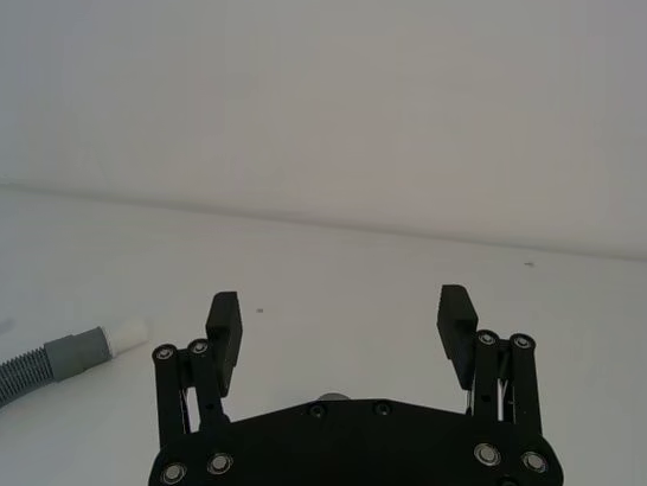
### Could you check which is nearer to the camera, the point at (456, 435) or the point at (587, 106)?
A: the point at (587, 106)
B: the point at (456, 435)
B

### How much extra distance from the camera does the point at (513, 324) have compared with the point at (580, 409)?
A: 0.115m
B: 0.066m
B

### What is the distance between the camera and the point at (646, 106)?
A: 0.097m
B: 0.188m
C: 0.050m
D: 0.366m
D

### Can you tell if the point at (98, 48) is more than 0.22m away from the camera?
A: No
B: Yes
B

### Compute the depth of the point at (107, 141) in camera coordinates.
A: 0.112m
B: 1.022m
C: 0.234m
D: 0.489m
D

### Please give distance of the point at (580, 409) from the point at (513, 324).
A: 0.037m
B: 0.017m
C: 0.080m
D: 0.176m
C

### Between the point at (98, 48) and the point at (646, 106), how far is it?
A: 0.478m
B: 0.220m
A

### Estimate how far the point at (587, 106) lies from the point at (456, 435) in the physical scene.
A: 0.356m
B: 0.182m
A

